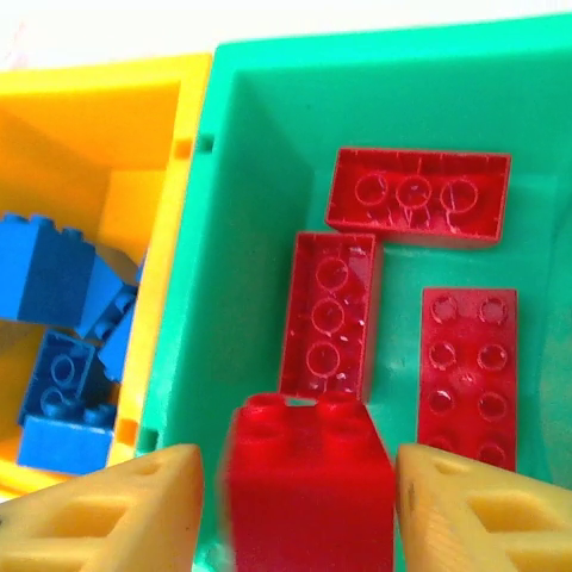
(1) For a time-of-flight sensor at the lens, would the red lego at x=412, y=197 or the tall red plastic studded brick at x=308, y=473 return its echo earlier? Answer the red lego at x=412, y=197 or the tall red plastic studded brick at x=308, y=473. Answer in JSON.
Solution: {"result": "the tall red plastic studded brick"}
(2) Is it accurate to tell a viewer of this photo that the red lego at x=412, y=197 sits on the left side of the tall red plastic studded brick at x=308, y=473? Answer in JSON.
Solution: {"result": "no"}
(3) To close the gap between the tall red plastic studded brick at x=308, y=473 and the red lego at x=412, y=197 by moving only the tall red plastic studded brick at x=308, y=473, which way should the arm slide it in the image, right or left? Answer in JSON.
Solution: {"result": "right"}
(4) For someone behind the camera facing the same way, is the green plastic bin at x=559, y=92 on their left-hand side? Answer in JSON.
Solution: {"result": "no"}
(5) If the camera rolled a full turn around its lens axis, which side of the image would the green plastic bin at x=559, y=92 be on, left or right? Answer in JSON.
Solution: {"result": "right"}
